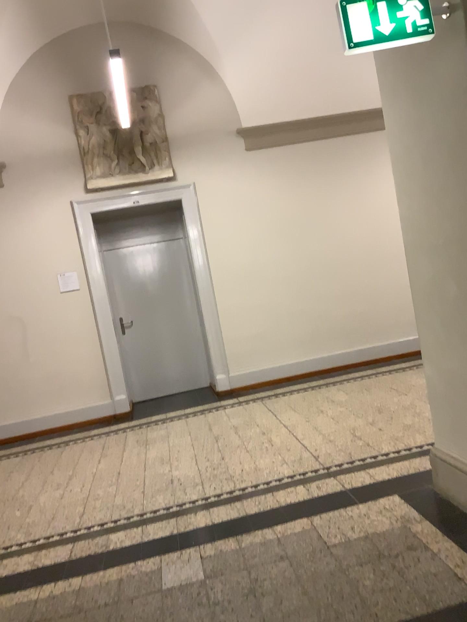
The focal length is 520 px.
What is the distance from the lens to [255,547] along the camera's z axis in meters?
2.57

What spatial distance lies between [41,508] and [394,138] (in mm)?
3244

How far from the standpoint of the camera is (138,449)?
14.8 feet

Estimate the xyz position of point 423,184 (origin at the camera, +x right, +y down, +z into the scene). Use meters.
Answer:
(0.90, -0.56, 2.44)

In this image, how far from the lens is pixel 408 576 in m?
2.13

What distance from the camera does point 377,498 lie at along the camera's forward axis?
284 centimetres

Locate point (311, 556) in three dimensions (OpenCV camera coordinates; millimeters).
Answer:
(365, 1167, 2396)

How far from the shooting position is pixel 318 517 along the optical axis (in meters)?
2.74

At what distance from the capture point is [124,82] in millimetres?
4105

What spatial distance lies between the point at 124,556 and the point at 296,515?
3.08 feet

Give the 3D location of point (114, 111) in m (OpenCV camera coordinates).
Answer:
(-0.98, -1.59, 4.29)

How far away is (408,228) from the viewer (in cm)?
260

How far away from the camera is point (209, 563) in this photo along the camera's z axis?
8.17ft

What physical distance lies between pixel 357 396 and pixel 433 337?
241 centimetres

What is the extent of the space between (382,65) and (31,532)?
131 inches

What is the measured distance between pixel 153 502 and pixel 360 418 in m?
1.86

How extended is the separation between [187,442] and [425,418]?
1.96 meters

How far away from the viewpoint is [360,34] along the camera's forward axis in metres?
2.10
